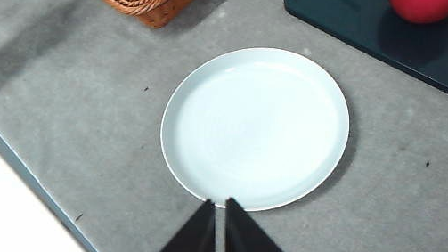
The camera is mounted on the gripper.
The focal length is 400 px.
The width across the white plate near (256, 125) works out to eighteen centimetres.
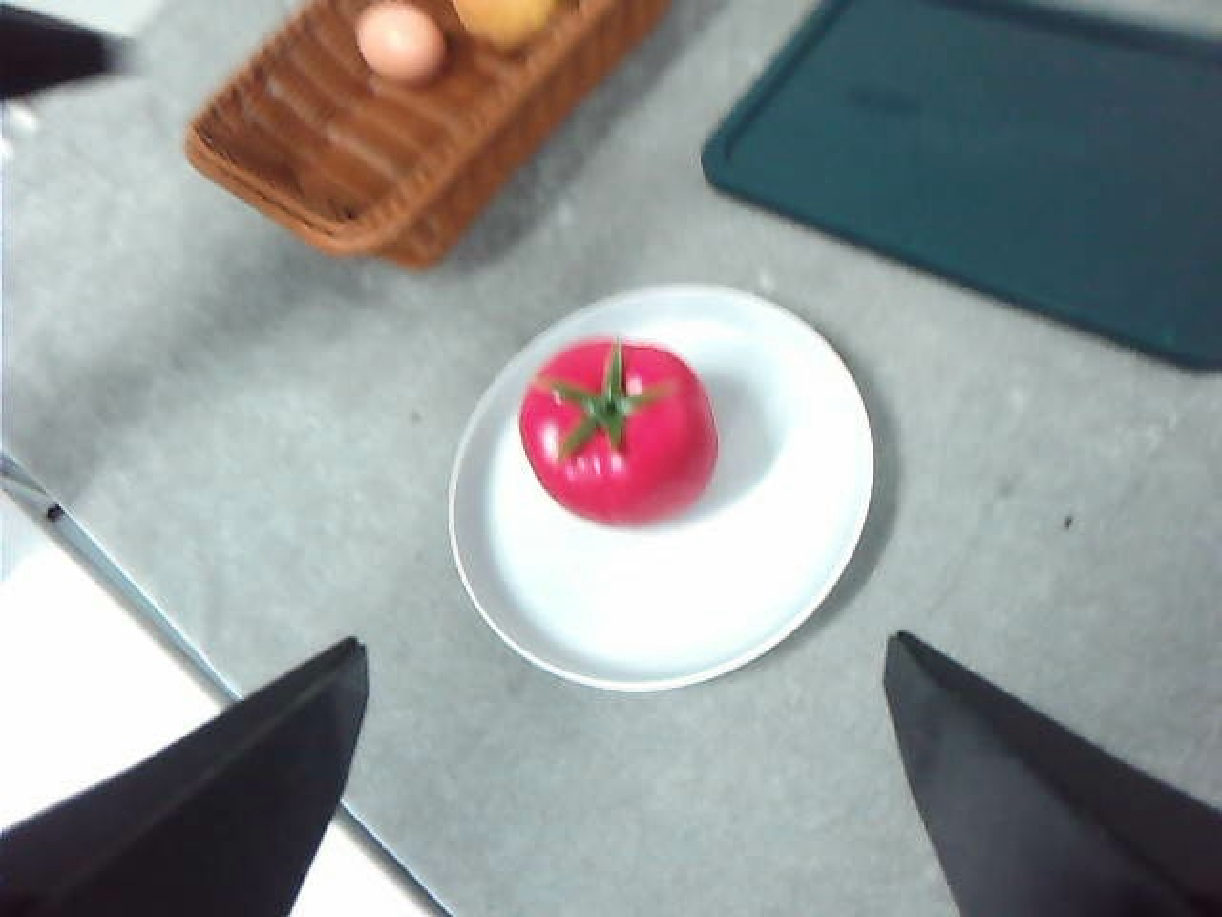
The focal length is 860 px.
The width across the tomato near (617, 428) works out to eight centimetres.
